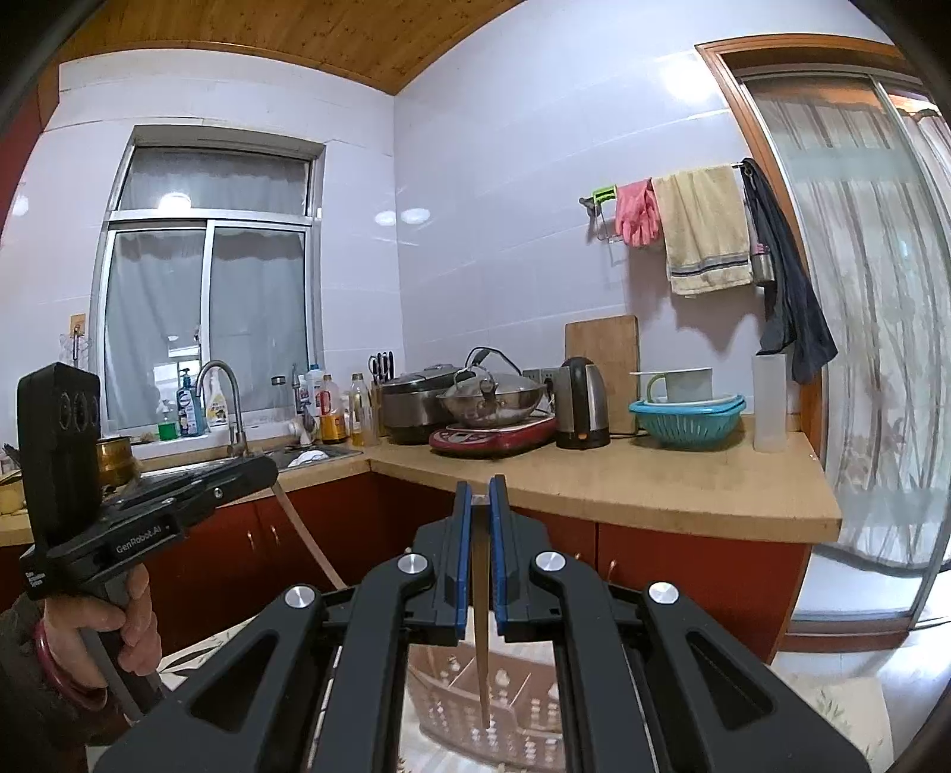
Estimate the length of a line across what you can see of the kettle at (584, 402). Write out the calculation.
Actual span ≈ 13.1 cm
Endpoints: (555, 404), (606, 401)
Span in pixels = √((606 − 555)² + (404 − 401)²) = 51 px
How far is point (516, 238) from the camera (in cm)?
126.7
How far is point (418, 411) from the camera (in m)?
1.159
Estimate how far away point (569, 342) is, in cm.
114.8
